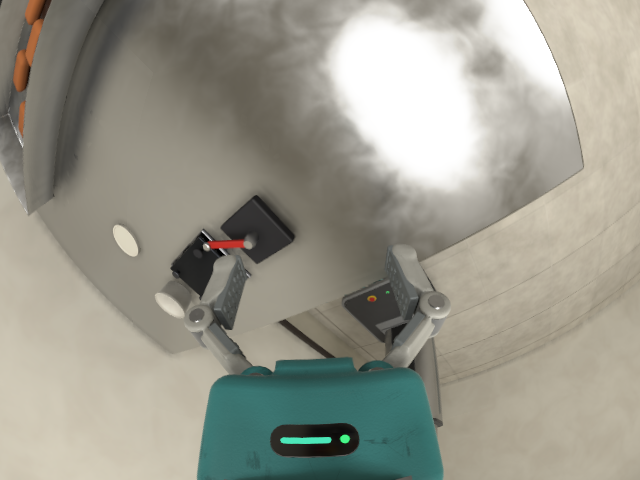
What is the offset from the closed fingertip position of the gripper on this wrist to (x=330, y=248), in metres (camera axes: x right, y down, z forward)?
(0.021, 0.004, 0.308)

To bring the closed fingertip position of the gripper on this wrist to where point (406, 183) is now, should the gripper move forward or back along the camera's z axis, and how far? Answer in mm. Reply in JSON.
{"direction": "forward", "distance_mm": 217}

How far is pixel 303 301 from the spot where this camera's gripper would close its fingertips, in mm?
422

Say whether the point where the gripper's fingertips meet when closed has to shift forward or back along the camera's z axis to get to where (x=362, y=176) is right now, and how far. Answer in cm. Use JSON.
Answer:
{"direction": "forward", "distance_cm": 22.3}

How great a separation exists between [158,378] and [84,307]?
0.469 meters

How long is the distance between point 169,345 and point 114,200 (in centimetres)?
74.2

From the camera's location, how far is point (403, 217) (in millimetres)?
369

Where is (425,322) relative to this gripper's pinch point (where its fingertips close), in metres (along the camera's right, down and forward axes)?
(0.040, 0.019, -0.042)

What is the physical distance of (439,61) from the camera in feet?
0.751

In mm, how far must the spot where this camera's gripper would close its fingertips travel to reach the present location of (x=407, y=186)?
270

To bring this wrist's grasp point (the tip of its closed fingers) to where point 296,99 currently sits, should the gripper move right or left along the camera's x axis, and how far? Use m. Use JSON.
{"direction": "left", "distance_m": 0.029}

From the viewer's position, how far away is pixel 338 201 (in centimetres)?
37.3

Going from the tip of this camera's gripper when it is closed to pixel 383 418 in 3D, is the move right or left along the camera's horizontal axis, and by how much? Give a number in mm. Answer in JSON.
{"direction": "right", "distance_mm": 17}

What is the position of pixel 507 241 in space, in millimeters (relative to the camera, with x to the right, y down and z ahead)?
(1193, 10, 1254)

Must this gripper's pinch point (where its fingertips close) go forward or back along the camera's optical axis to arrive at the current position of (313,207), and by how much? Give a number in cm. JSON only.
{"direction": "forward", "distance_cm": 26.6}

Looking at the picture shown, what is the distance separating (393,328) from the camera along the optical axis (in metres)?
1.415

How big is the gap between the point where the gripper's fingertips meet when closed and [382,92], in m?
0.263

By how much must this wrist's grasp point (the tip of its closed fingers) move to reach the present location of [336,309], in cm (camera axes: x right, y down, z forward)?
(13.0, 52.5, 172.4)

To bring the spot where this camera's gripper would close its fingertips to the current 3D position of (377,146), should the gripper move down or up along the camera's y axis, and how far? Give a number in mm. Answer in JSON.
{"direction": "up", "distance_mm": 138}

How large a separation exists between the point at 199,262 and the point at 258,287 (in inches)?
5.51
